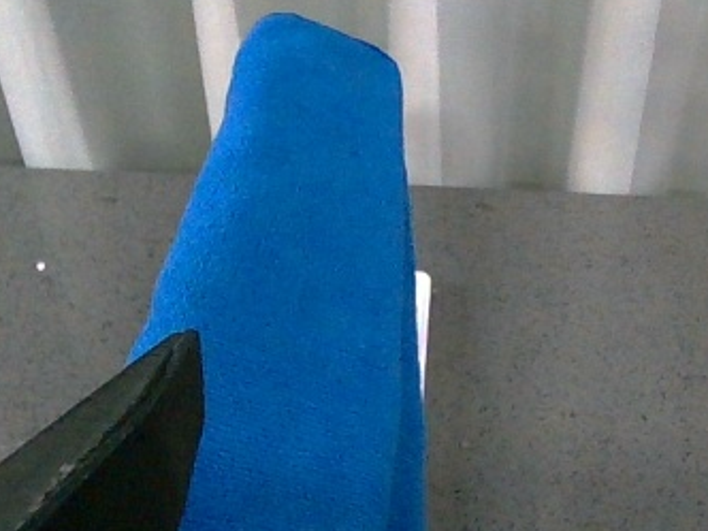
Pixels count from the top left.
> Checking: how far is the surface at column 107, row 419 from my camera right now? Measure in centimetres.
8.7 centimetres
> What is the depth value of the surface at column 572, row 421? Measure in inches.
18.2 inches
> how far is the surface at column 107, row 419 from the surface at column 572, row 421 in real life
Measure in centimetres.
40.7 centimetres
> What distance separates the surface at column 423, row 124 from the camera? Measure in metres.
0.638 metres
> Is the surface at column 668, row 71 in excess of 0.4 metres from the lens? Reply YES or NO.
YES
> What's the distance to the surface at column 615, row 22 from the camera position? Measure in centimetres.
56.6 centimetres
